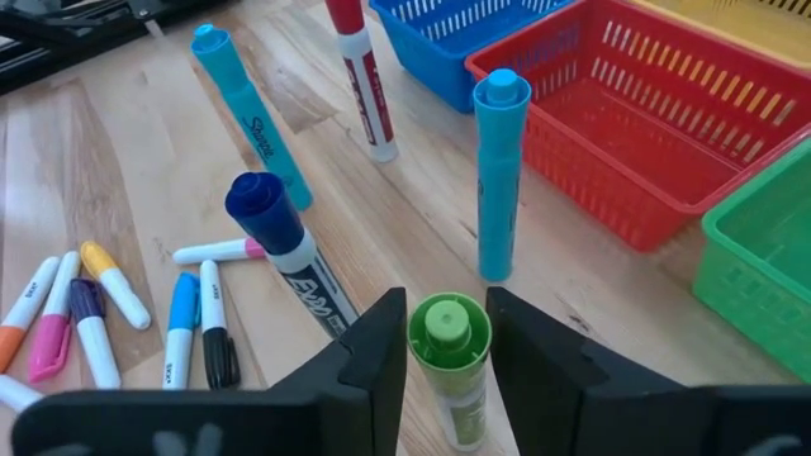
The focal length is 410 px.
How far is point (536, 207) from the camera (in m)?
0.246
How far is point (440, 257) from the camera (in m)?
0.235
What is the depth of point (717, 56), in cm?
22.3
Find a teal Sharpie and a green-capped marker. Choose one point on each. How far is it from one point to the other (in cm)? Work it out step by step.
Teal Sharpie: at (212, 44), depth ≈ 18.3 cm
Green-capped marker: at (449, 323), depth ≈ 8.4 cm
Difference across the image ≈ 14.0 cm
Depth difference = 18.3 - 8.4 = 9.9 cm
Distance = √(difference across the image² + depth difference²) = √(14.0² + 9.9²) = 17.1 cm
